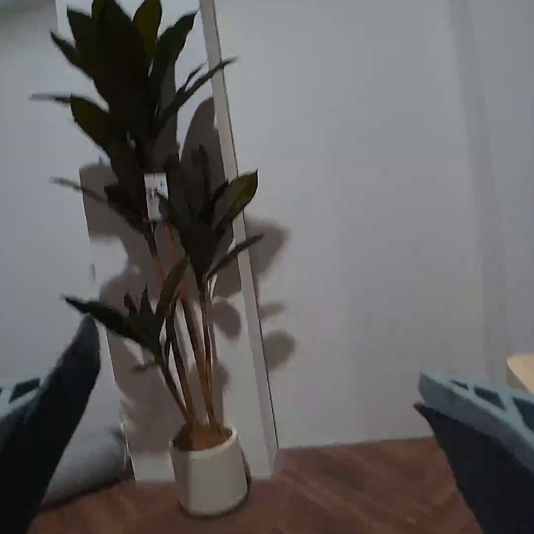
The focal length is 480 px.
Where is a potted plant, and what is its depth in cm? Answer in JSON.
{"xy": [162, 194], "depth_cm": 137.0}
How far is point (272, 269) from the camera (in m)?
1.709
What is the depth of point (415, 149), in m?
1.582
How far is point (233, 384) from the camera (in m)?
1.567
